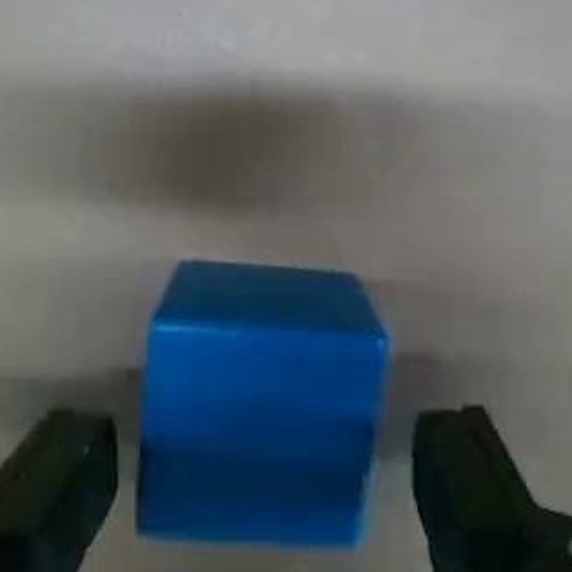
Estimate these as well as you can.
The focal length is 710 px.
Question: Edge to edge, how wide is the blue block (centimetres)?
Answer: Looks like 4.7cm.

Question: What's the depth of the blue block in this frame (centimetres)?
Answer: The camera is 14.1cm from the blue block.

